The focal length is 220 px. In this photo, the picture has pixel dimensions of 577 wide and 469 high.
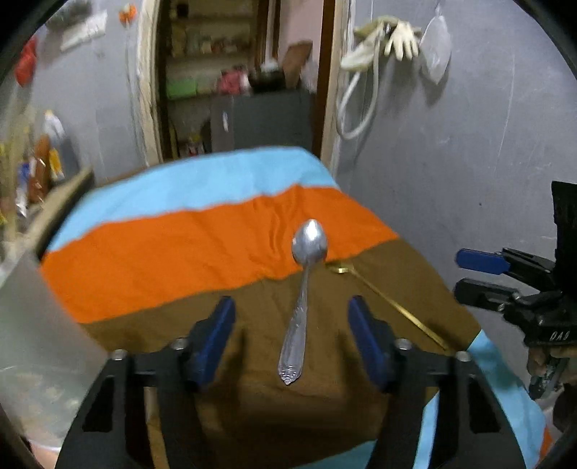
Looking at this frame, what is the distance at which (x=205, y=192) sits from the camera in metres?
0.31

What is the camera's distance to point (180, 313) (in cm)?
15.9

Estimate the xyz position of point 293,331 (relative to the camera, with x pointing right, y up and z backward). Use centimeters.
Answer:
(0.3, -6.5, -15.5)

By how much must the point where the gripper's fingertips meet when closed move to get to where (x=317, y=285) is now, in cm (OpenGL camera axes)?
(2.5, -0.2, -6.2)

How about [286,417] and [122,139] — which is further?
[122,139]

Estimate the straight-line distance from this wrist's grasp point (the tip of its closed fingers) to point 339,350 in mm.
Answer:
57

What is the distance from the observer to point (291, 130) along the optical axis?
1133 millimetres

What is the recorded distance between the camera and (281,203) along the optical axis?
30.7 centimetres

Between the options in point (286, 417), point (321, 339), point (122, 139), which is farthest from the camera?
point (122, 139)

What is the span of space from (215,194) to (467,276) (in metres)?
0.77

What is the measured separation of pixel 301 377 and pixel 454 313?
165mm

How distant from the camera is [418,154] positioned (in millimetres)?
639

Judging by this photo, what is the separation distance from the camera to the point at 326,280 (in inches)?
7.82

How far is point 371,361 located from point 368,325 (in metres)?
0.02

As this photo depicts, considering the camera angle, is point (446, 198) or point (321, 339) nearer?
point (321, 339)

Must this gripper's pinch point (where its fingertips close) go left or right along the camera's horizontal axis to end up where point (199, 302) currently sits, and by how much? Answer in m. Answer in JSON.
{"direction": "left", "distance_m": 0.075}

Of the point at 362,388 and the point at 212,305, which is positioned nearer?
the point at 362,388

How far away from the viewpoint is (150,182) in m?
0.31

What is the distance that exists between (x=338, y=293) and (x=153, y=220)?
0.792ft

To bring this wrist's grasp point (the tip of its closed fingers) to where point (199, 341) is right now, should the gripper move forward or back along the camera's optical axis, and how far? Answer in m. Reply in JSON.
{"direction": "back", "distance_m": 0.057}

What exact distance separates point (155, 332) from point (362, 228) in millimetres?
257

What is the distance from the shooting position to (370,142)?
823mm

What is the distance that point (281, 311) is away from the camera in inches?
6.68

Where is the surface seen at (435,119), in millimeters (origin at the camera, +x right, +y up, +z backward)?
(474, 406, -522)

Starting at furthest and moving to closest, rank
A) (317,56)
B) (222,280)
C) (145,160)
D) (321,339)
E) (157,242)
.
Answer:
1. (317,56)
2. (145,160)
3. (157,242)
4. (222,280)
5. (321,339)

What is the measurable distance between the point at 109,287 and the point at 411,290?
0.30m

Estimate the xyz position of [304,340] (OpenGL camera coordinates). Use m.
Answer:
(0.011, -0.070, -0.150)
